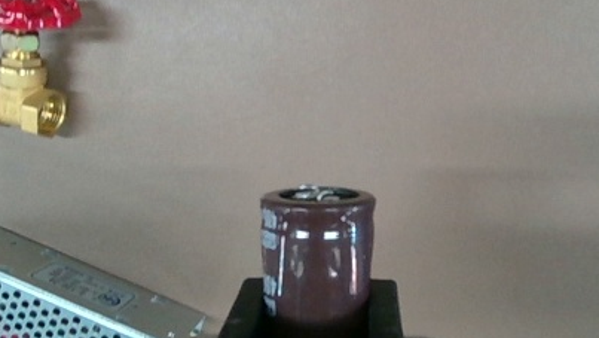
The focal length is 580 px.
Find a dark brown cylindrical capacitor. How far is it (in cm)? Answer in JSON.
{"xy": [317, 228], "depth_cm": 13.7}
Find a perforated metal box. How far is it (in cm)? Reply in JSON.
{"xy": [17, 310], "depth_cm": 27.6}
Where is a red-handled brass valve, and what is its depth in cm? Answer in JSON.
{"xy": [14, 97], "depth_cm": 28.1}
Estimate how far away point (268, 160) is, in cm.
29.5
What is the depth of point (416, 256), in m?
0.29
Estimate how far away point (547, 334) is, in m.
0.29
